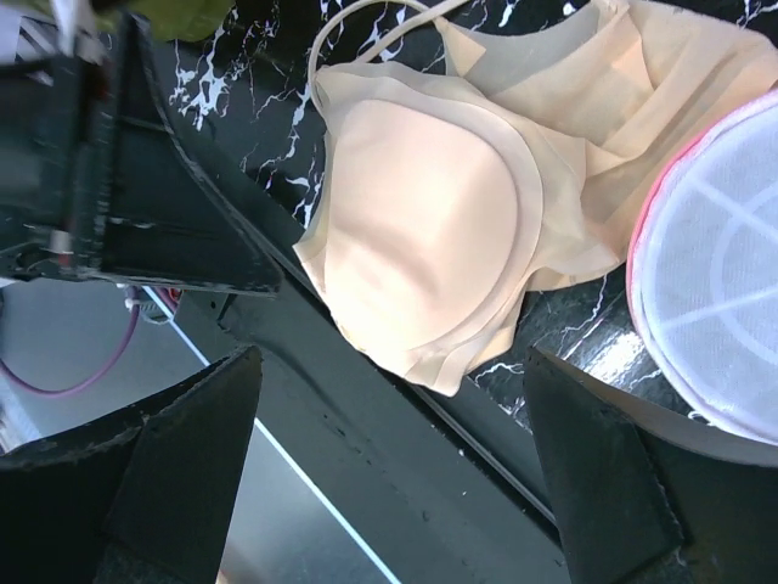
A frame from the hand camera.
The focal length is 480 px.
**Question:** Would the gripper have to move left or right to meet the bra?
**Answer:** Right.

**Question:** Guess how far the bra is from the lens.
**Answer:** 240 mm.

